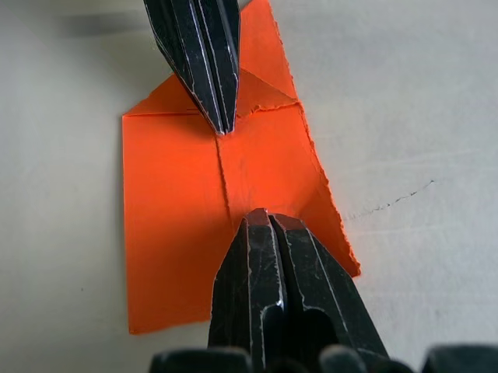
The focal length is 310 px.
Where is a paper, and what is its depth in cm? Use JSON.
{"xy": [192, 180], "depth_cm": 11.0}
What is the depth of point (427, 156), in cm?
12.5
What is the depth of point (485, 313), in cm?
10.2
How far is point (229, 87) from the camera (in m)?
0.109
